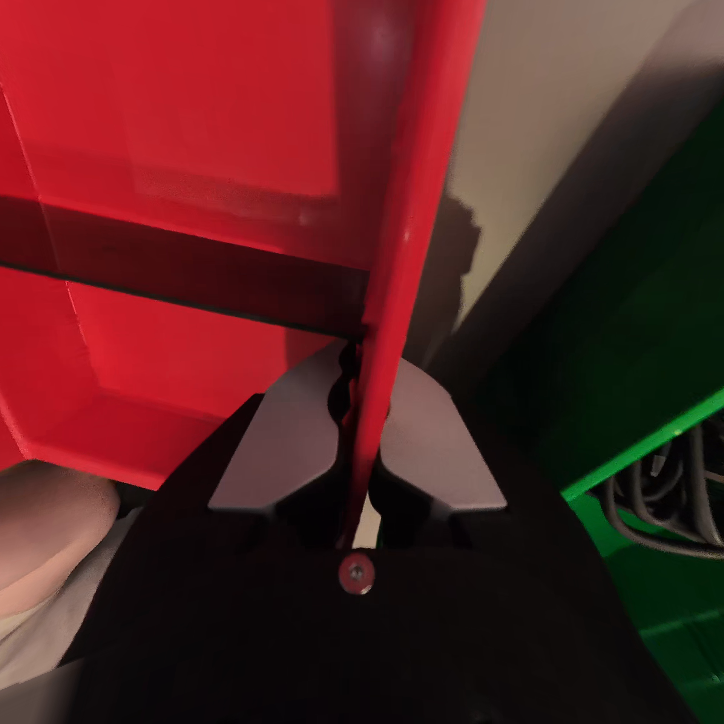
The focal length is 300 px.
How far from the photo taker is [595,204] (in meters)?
0.130

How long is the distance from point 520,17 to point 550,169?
0.051 metres

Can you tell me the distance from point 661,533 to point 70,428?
16.36 inches

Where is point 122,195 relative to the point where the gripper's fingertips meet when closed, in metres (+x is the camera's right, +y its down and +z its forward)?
(-0.118, -0.077, 0.007)

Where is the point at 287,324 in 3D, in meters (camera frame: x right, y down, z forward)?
(-0.024, -0.012, 0.098)

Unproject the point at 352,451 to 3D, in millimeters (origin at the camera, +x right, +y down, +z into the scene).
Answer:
(-3, 26, 87)

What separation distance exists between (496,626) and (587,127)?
0.537 feet

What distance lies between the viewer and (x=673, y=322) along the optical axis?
3.09 inches

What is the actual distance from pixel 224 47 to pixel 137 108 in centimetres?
4.8

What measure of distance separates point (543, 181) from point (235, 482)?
16.1cm

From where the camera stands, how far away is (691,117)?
4.38 inches

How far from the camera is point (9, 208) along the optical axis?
14.6 centimetres

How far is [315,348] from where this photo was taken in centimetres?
17.6

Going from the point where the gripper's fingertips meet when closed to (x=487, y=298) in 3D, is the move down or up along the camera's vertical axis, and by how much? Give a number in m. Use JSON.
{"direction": "up", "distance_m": 0.027}

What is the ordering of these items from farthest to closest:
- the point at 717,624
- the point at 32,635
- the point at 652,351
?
the point at 32,635 → the point at 717,624 → the point at 652,351

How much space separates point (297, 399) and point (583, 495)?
0.780ft

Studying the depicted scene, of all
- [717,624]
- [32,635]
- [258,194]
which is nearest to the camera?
[258,194]

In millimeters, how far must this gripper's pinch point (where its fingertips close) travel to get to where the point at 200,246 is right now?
90

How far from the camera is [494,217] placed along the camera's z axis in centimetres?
14.0

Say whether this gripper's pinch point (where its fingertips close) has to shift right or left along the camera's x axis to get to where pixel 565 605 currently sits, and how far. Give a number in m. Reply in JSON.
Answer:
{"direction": "right", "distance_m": 0.033}

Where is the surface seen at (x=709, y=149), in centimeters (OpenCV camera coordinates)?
(11.1, -6.8, 9.7)

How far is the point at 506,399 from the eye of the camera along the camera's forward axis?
14.1 centimetres

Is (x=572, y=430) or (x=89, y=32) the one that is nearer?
(x=572, y=430)

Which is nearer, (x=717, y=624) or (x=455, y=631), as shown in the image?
(x=455, y=631)

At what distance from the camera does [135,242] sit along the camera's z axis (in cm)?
14.0

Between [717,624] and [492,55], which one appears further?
[717,624]

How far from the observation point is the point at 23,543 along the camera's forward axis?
259 millimetres
